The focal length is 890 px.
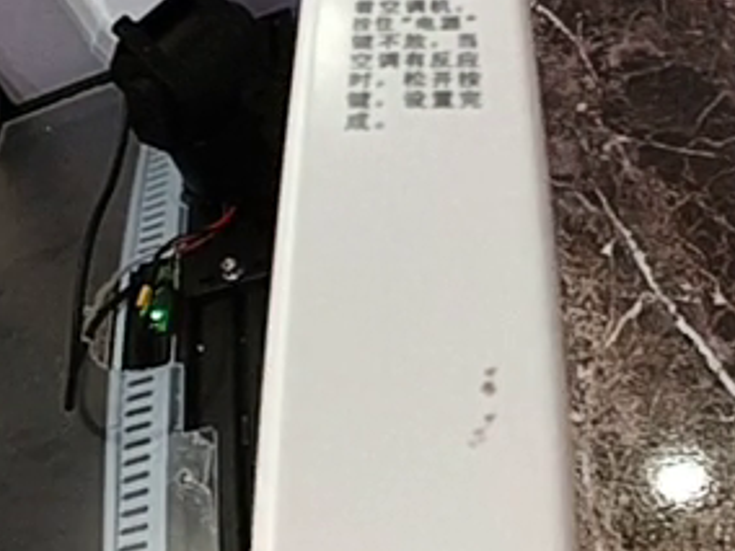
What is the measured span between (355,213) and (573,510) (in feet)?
0.118

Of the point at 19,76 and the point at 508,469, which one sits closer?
the point at 508,469

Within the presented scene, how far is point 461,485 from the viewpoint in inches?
2.99

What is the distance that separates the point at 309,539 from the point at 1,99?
79.0 centimetres

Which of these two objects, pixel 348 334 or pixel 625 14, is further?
pixel 625 14

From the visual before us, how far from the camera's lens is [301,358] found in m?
0.082

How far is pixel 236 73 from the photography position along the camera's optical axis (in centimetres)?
51.1

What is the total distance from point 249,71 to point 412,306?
0.458 m

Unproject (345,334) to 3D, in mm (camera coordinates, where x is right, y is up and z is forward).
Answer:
(-2, -6, 83)

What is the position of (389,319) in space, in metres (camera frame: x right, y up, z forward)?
(0.002, -0.004, 0.084)

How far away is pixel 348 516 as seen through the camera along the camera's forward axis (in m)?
0.075

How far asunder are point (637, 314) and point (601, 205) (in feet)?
0.267

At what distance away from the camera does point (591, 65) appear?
1.911 ft

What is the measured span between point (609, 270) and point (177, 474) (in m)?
0.259

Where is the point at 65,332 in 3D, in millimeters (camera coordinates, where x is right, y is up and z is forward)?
(-200, -40, 566)

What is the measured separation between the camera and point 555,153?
21.22 inches

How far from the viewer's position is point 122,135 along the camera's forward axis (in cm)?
68.3

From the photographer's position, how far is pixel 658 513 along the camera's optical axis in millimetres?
377

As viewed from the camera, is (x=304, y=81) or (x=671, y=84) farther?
(x=671, y=84)

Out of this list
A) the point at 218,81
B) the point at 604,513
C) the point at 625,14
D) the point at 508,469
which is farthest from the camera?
the point at 625,14

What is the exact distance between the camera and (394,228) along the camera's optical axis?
88 millimetres

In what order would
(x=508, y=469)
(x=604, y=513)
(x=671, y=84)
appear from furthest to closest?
1. (x=671, y=84)
2. (x=604, y=513)
3. (x=508, y=469)
